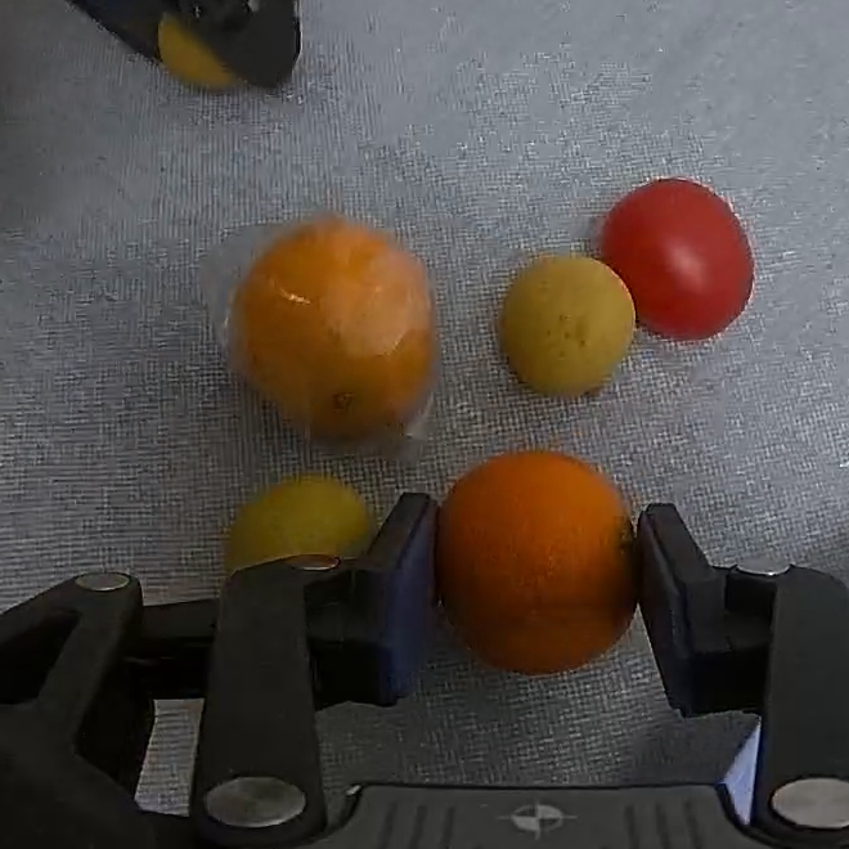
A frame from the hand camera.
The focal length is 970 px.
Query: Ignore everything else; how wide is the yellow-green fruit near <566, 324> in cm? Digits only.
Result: 2.7
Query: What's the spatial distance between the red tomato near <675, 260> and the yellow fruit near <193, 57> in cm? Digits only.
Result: 11.5
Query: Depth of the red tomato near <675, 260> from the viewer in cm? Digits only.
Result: 19.6
